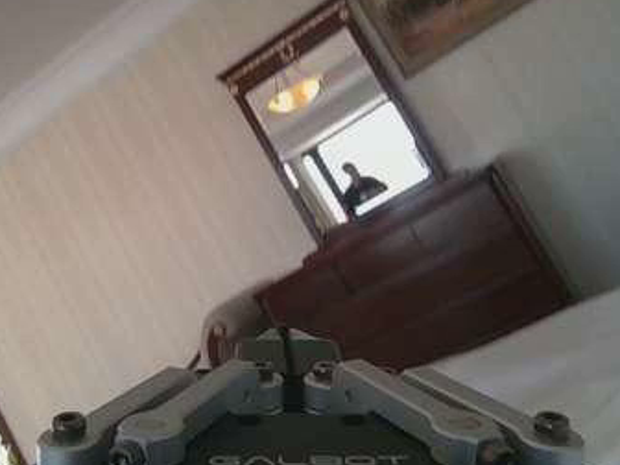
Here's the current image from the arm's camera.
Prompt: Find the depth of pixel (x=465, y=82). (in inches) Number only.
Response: 126.7

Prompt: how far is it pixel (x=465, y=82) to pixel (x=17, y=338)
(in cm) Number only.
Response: 288.0

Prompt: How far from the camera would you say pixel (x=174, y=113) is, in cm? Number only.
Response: 364.0

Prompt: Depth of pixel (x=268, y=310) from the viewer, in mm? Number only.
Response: 3167

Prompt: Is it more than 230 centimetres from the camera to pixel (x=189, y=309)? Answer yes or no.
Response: Yes

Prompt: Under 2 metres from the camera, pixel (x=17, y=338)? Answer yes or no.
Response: No

